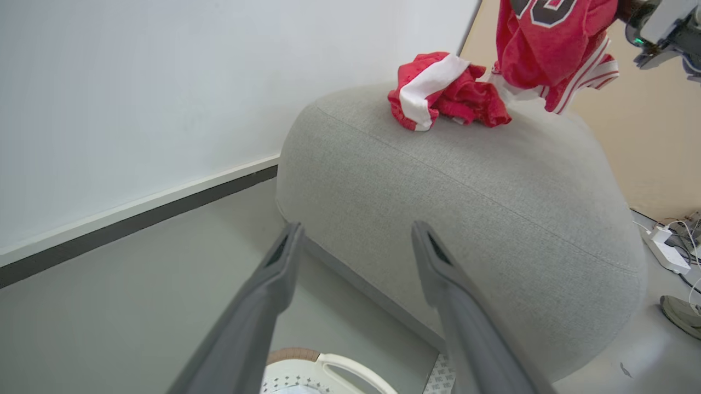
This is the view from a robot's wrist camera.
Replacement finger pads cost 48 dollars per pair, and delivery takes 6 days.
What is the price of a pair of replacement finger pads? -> 48 dollars
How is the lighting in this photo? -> Bright and fairly even
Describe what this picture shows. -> A robot gripper points toward a rounded grey upholstered seat with red and white clothing on and above it, while part of a white basket shows on the floor below.
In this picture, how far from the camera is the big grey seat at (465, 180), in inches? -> Approximately 13 inches
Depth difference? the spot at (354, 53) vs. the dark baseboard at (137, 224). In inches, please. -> Approximately 10 inches
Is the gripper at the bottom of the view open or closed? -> The gripper is open, with a gap between its two fingers.
